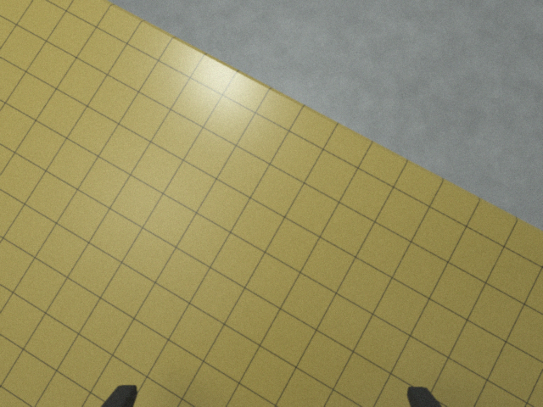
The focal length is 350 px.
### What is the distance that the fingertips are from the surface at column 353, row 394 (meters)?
0.039 m.

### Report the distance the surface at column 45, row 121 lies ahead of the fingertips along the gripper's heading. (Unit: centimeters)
6.3 cm.

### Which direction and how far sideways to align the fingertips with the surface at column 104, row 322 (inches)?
2.7 in to the left.

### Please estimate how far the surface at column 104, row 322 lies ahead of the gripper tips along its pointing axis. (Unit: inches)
1.1 in.

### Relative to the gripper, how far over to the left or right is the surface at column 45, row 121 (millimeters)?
98 mm to the left.

